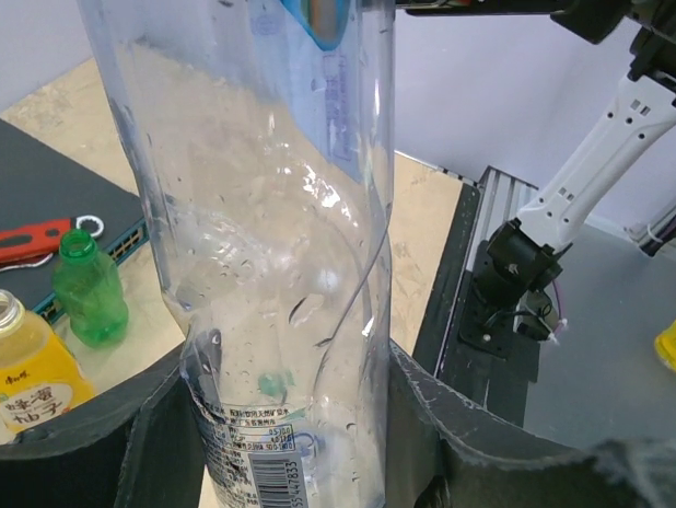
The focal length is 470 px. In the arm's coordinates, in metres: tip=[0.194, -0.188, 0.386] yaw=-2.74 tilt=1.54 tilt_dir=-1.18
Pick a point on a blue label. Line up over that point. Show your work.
Blue label: at (337, 104)
Spot straight below the gripper: (296, 342)
Gap right in the image ≈ -0.004 m
Gap up in the image ≈ 0.001 m
Image right, in the arm's axes = (cos(yaw), sin(yaw)) = (cos(-2.74), sin(-2.74)) = (-0.920, -0.391)
Image up, in the arm's axes = (-sin(yaw), cos(yaw)) = (0.391, -0.920)
Move = gap right × image right + gap up × image up = -0.004 × (-0.920, -0.391) + 0.001 × (0.391, -0.920) = (0.004, 0.001) m
Goal = tip + move = (0.194, -0.188) + (0.004, 0.001) = (0.198, -0.187) m
Distance to move = √(0.004² + 0.001²) = 0.004 m
Lined up before moving (within 0.02 m)? 0.004 < 0.02, so yes
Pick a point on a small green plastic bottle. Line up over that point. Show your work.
Small green plastic bottle: at (89, 289)
Spot straight below the gripper: (296, 342)
Gap right in the image ≈ -0.168 m
Gap up in the image ≈ 0.192 m
Image right, in the arm's axes = (cos(yaw), sin(yaw)) = (cos(-2.74), sin(-2.74)) = (-0.920, -0.391)
Image up, in the arm's axes = (-sin(yaw), cos(yaw)) = (0.391, -0.920)
Move = gap right × image right + gap up × image up = -0.168 × (-0.920, -0.391) + 0.192 × (0.391, -0.920) = (0.230, -0.111) m
Goal = tip + move = (0.194, -0.188) + (0.230, -0.111) = (0.424, -0.299) m
Distance to move = √(0.230² + (-0.111)²) = 0.255 m
Lined up before moving (within 0.02 m)? 0.255 ≥ 0.02, so no
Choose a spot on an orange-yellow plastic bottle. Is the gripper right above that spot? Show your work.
Orange-yellow plastic bottle: at (26, 367)
Spot straight below the gripper: (296, 342)
Gap right in the image ≈ -0.170 m
Gap up in the image ≈ 0.084 m (measured parallel to the ground, though from here the point appears below the landing spot)
Image right, in the arm's axes = (cos(yaw), sin(yaw)) = (cos(-2.74), sin(-2.74)) = (-0.920, -0.391)
Image up, in the arm's axes = (-sin(yaw), cos(yaw)) = (0.391, -0.920)
Move = gap right × image right + gap up × image up = -0.170 × (-0.920, -0.391) + 0.084 × (0.391, -0.920) = (0.189, -0.011) m
Goal = tip + move = (0.194, -0.188) + (0.189, -0.011) = (0.383, -0.199) m
Distance to move = √(0.189² + (-0.011)²) = 0.189 m
Lined up (within 0.02 m)? 0.189 ≥ 0.02, so no
